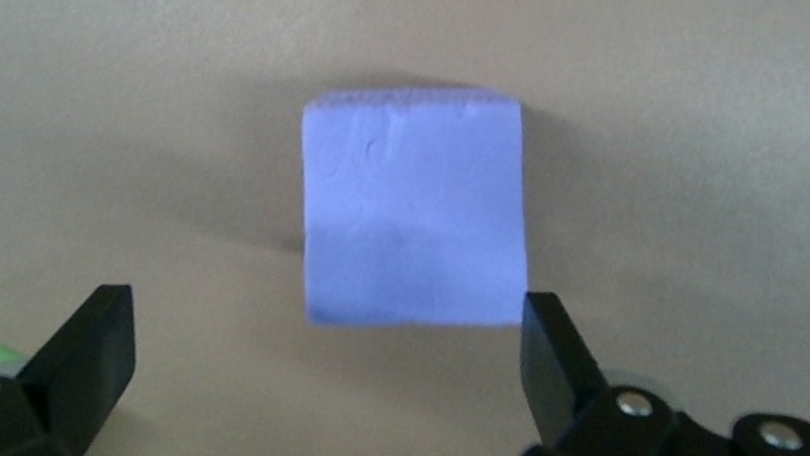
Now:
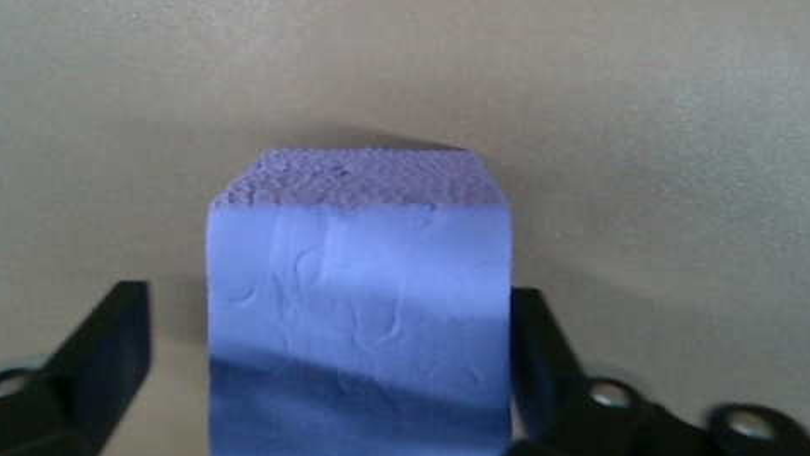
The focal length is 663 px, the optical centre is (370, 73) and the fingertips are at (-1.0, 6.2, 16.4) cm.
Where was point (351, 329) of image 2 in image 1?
[409, 195]
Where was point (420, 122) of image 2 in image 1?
[449, 65]
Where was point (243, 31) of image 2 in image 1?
[305, 0]
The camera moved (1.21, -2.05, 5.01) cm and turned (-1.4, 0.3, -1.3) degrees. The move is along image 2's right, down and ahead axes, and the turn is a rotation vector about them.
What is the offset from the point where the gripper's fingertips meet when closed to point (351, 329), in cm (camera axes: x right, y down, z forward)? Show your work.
Same point in image 1: (409, 195)
Lens distortion: small
Corrected for the turn = (409, 195) rotated by (1.4, -0.3, 1.3) degrees = (403, 179)
Parallax in y = 179 - 329 = -150 px
Pixels from centre = 179 - 73 = 106 px
Depth = (focal length * move down - pixels from centre * move ahead) / parallax = (663 * (-2.05) - 106 * 5.01) / (-150) = (-1359.15 - 531.06) / (-150) = -1890.21 / (-150) = 12.6 cm
Right of the camera = (x - centre x) * depth / focal length = (351 - 370) * 12.6 / 663 = -0.4 cm
Down from the camera = (y - centre y) * depth / focal length = (329 - 73) * 12.6 / 663 = 4.9 cm
Offset = (right, down, depth) - fingertips = (-0.4, 4.9, 12.6) - (-1.0, 6.2, 16.4) = (0.6, -1.3, -3.8) cm
Between the fingers? maybe
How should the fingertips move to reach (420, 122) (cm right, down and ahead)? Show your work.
Same point in image 1: (449, 65)
Lens distortion: small
Corrected for the turn = (449, 65) rotated by (1.4, -0.3, 1.3) degrees = (446, 51)
Parallax in y = 51 - 122 = -71 px
Pixels from centre = 51 - 73 = -22 px
Depth = (focal length * move down - pixels from centre * move ahead) / parallax = (663 * (-2.05) - (-22) * 5.01) / (-71) = (-1359.15 - (-110.22)) / (-71) = -1248.93 / (-71) = 17.6 cm
Right of the camera = (x - centre x) * depth / focal length = (420 - 370) * 17.6 / 663 = 1.3 cm
Down from the camera = (y - centre y) * depth / focal length = (122 - 73) * 17.6 / 663 = 1.3 cm
Offset = (right, down, depth) - fingertips = (1.3, 1.3, 17.6) - (-1.0, 6.2, 16.4) = (2.3, -4.9, 1.2) cm
Between the fingers? no
